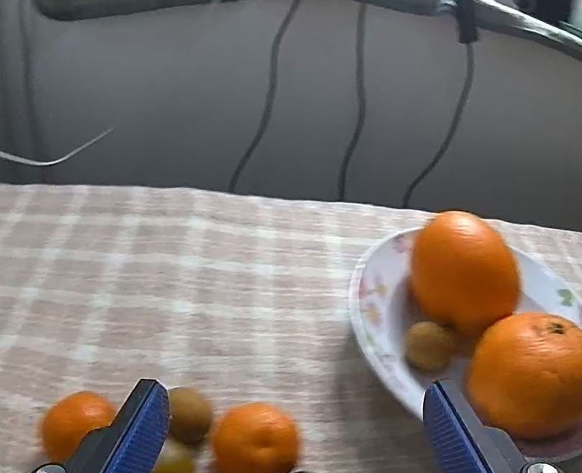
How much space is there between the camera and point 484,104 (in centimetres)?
46.0

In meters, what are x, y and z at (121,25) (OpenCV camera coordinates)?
(-0.172, -0.218, 0.394)

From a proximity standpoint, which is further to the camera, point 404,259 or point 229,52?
point 229,52

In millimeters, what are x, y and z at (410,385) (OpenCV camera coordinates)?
(58, 72, 202)

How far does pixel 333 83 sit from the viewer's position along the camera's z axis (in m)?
0.443

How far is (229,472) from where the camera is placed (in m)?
0.159

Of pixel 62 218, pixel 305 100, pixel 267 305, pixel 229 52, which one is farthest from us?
pixel 305 100

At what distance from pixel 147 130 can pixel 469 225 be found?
0.363m

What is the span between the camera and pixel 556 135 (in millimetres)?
483

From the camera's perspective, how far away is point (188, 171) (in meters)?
0.498

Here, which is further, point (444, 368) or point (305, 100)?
point (305, 100)

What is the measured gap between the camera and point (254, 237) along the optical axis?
0.314 meters

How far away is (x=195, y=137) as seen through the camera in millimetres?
473

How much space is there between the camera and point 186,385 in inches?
8.21

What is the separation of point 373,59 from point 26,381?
41.4 centimetres

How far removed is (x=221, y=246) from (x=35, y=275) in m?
0.127

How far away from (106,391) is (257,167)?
0.341 m

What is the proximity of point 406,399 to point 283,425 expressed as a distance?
0.187 ft

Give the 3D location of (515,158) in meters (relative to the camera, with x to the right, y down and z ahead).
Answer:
(0.282, -0.102, 0.503)

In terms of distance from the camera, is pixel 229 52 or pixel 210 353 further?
pixel 229 52

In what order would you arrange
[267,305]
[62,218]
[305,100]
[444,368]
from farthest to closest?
[305,100] → [62,218] → [267,305] → [444,368]

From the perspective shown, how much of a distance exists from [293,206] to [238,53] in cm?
18.4

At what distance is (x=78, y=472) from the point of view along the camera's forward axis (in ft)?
0.236
